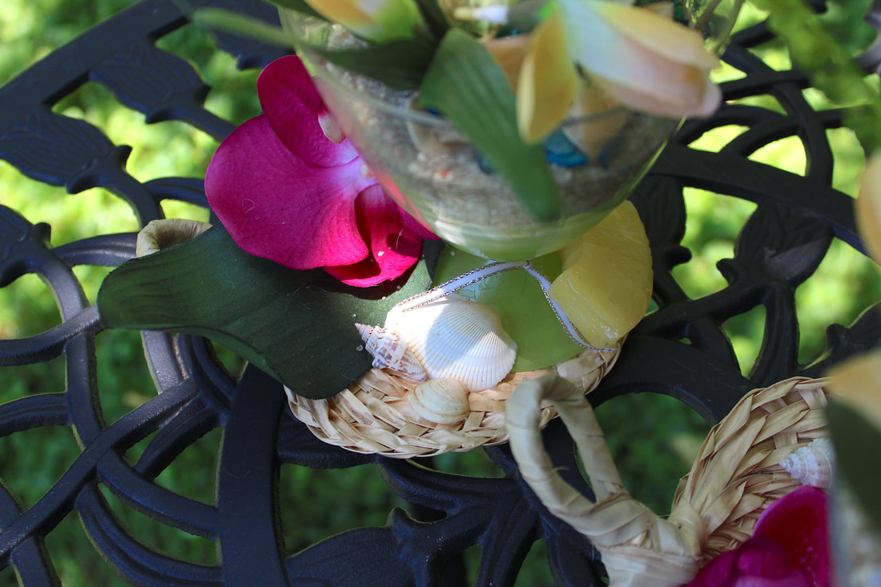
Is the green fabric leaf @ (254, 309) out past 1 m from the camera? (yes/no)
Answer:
no
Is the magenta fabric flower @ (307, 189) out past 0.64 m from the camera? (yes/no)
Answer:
no
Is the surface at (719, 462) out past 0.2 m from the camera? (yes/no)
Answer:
yes
